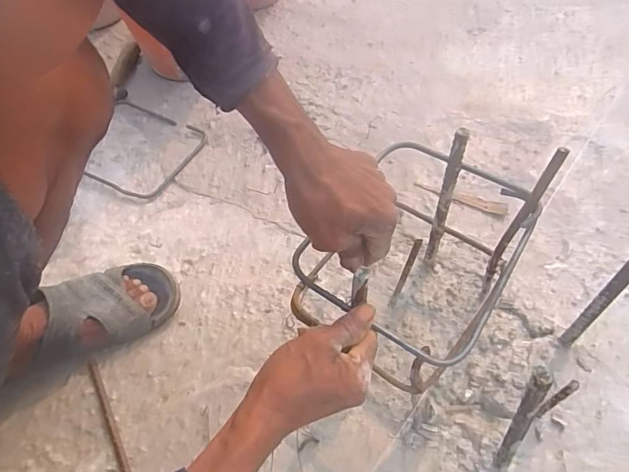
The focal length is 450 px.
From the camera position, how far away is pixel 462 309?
23.58 inches

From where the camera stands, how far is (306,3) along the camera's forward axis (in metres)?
1.143

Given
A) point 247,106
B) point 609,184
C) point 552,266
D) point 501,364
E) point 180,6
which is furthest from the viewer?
point 609,184

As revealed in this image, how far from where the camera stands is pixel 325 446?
50.9cm

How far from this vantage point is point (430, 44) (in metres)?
1.043

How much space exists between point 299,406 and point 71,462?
0.341 metres

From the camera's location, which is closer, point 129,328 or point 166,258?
point 129,328

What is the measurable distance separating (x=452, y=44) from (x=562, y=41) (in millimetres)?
253

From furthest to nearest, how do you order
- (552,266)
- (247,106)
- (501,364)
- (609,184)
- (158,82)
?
(158,82) > (609,184) > (552,266) > (501,364) > (247,106)

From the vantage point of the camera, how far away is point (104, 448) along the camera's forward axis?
52.0 cm

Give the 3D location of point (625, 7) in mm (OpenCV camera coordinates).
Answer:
(752, -553, 1082)

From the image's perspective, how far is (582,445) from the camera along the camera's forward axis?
0.496m

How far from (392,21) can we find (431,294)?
0.734 meters

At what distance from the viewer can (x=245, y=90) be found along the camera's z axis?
12.50 inches

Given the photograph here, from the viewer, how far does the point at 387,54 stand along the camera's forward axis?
996 mm

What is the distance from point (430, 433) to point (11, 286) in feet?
1.448

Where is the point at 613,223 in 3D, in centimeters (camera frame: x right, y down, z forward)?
(45.7, -1.9, 68.4)

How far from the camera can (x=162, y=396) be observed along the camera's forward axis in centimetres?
55.2

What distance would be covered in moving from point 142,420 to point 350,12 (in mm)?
1022

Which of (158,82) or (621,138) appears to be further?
(158,82)

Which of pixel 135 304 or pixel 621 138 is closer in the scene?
pixel 135 304

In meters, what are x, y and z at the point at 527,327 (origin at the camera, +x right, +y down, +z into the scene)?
(0.277, 0.118, 0.582)

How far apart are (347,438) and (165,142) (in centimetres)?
62.4
